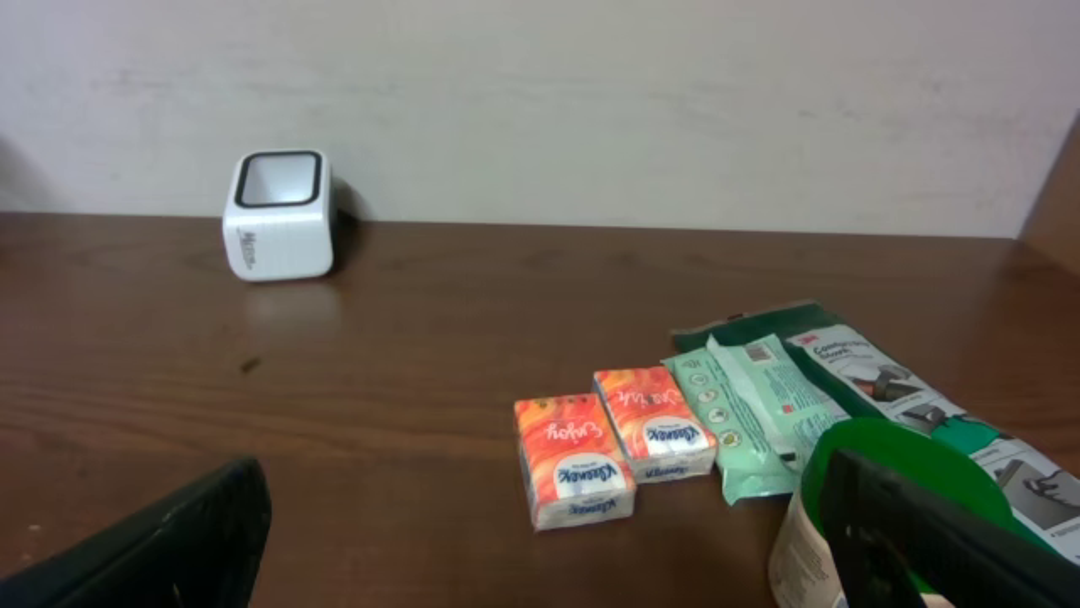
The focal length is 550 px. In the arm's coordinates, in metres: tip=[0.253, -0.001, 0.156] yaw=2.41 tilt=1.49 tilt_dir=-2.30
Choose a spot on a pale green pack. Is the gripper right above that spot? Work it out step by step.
Pale green pack: pixel (766, 412)
Where the gripper would land: below the picture
Error right in the picture ≈ 0.137 m
Error up in the picture ≈ 0.186 m
Picture right, in the arm's axes = (cos(yaw), sin(yaw)) = (cos(2.41), sin(2.41)) = (-0.744, 0.668)
Picture up, in the arm's axes = (-sin(yaw), cos(yaw)) = (-0.668, -0.744)
Move = error right * picture right + error up * picture up = 0.137 * (-0.744, 0.668) + 0.186 * (-0.668, -0.744) = (-0.226, -0.047) m
Target = tip + move = (0.253, -0.001) + (-0.226, -0.047) = (0.027, -0.048) m
Distance to move = sqrt((-0.226)^2 + (-0.047)^2) = 0.231 m
Lined up (within 0.02 m)? 0.231 >= 0.02, so no
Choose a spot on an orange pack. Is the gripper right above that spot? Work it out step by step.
Orange pack: pixel (579, 480)
Where the gripper would land: below the picture
Error right in the picture ≈ 0.022 m
Error up in the picture ≈ 0.131 m
Picture right, in the arm's axes = (cos(yaw), sin(yaw)) = (cos(2.41), sin(2.41)) = (-0.744, 0.668)
Picture up, in the arm's axes = (-sin(yaw), cos(yaw)) = (-0.668, -0.744)
Move = error right * picture right + error up * picture up = 0.022 * (-0.744, 0.668) + 0.131 * (-0.668, -0.744) = (-0.104, -0.083) m
Target = tip + move = (0.253, -0.001) + (-0.104, -0.083) = (0.149, -0.084) m
Distance to move = sqrt((-0.104)^2 + (-0.083)^2) = 0.133 m
Lined up (within 0.02 m)? 0.133 >= 0.02, so no
